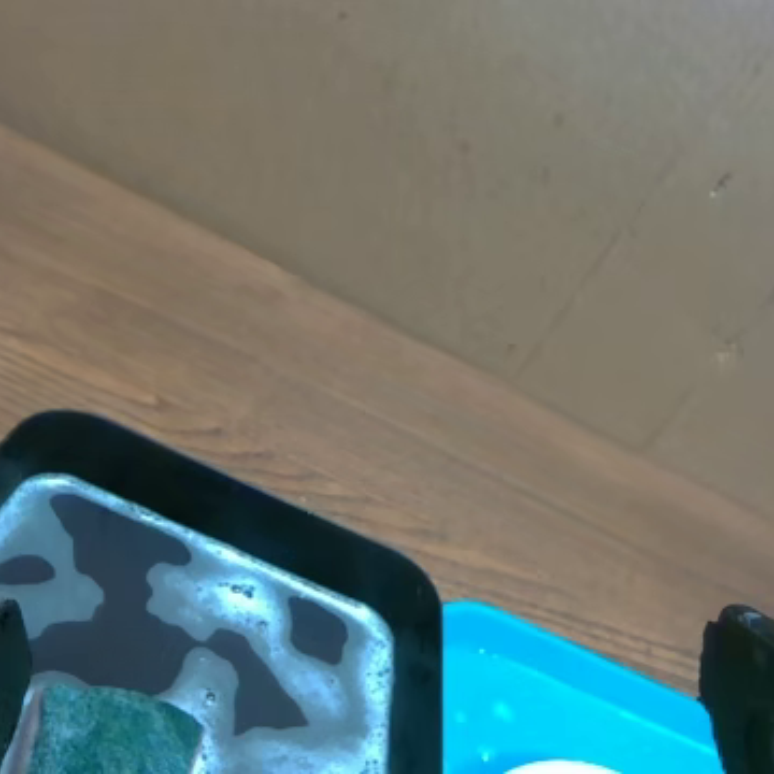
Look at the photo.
(1) The green sponge's position minus the fingertip position, in camera axes x forward, y left, z up, units of millimetres: what is it?
Solution: 107, 75, -65
